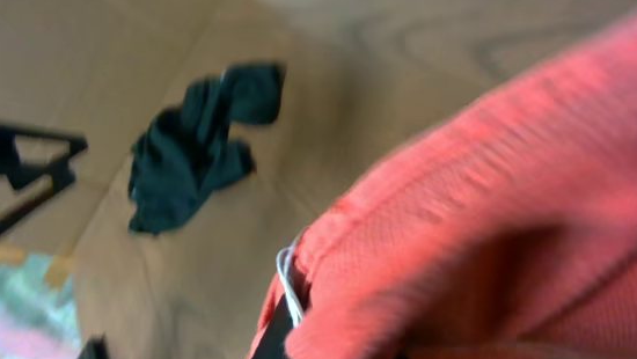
Based on this photo, what's the distance between the spot at pixel <410, 30> and the spot at pixel <39, 23>? Use centimetres. 72.1 cm
Report the depth value at the spot at pixel <67, 145>. Use centimetres. 37.0 cm
Tell me the distance from the viewpoint to the spot at pixel <122, 58>. Use centimetres. 83.4 cm
Which lies at the greater depth: the spot at pixel <213, 288> or the spot at pixel <154, 246>? the spot at pixel <154, 246>
Which sits in front relative to the camera, the spot at pixel <216, 67> or the spot at pixel <410, 30>? the spot at pixel <410, 30>
Estimate the camera's range to the spot at pixel <39, 23>. Use centimetres. 73.6 cm
how far away is the spot at pixel <216, 67> from the spot at pixel <122, 58>
Use centimetres. 23.7 cm
